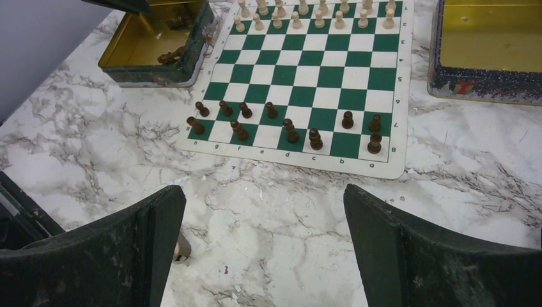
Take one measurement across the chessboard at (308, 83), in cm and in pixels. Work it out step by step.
Actual size: about 33.9 cm
Edges: (198, 78), (408, 89)
Apparent size = sqrt((408 - 198)^2 + (89 - 78)^2) = 210 px
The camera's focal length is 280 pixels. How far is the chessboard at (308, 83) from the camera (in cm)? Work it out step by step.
Distance = focal length * actual size / apparent size = 280 * 33.9 / 210 = 45.2 cm
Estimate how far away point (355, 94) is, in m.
0.403
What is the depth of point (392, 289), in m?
0.089
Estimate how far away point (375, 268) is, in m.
0.104
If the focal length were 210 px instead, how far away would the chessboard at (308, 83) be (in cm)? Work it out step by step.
Distance = focal length * actual size / apparent size = 210 * 33.9 / 210 = 33.9 cm
